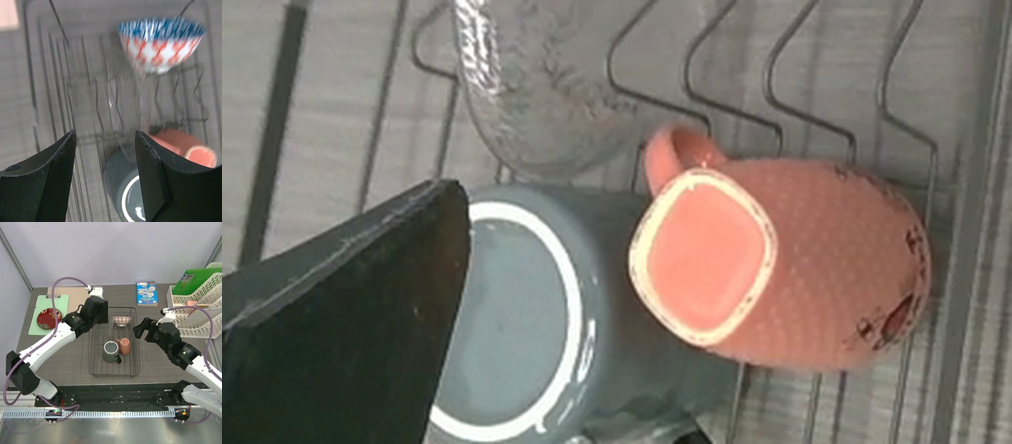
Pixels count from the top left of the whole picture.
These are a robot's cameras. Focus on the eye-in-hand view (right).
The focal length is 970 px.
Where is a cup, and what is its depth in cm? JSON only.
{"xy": [793, 272], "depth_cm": 25.3}
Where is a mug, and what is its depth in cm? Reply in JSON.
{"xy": [522, 331], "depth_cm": 28.4}
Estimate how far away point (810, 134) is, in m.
0.37
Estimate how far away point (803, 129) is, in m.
0.37
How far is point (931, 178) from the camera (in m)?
0.34
